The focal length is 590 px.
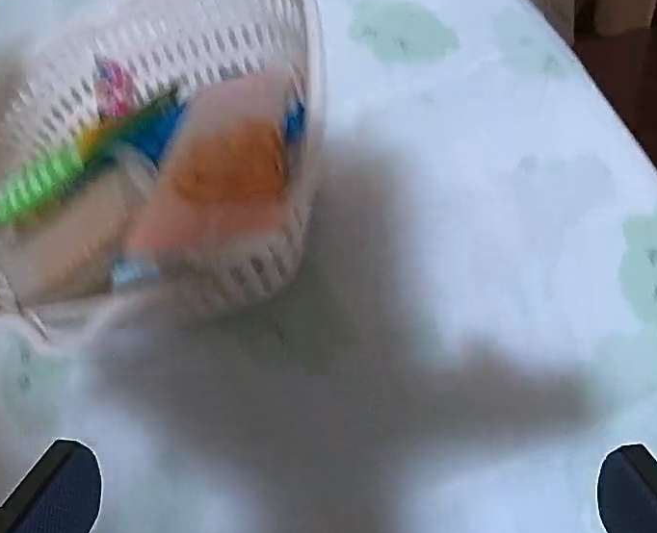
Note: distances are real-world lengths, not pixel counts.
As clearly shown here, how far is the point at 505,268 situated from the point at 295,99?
102mm

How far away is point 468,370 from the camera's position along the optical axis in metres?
0.203

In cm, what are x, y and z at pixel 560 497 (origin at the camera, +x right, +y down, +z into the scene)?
(7.6, 7.6, 17.4)

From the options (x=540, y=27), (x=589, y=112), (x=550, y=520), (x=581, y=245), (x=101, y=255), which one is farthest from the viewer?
(x=540, y=27)

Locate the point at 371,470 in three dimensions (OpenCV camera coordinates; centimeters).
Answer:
(1.4, 7.0, 19.4)

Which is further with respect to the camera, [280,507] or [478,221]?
[478,221]

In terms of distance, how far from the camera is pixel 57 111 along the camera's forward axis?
0.899 ft

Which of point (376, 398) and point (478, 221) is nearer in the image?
point (376, 398)

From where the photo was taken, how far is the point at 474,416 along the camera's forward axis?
19.5 centimetres

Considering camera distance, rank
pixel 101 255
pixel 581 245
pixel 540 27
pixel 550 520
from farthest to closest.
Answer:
pixel 540 27, pixel 581 245, pixel 101 255, pixel 550 520

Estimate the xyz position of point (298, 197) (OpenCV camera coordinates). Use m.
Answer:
(-0.009, -0.019, 0.167)

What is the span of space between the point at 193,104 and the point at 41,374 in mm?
144

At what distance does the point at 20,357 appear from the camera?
259 millimetres

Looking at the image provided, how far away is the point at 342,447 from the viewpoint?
0.201m

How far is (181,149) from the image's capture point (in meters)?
0.182

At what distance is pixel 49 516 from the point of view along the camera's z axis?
8.6 centimetres

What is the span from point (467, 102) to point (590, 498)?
180mm

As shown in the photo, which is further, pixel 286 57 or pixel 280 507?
pixel 286 57

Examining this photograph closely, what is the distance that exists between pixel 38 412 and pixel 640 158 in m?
0.289

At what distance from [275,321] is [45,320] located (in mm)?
91

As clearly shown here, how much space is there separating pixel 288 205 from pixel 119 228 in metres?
0.064

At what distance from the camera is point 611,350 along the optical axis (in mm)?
193

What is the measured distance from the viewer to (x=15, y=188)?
19.4 centimetres
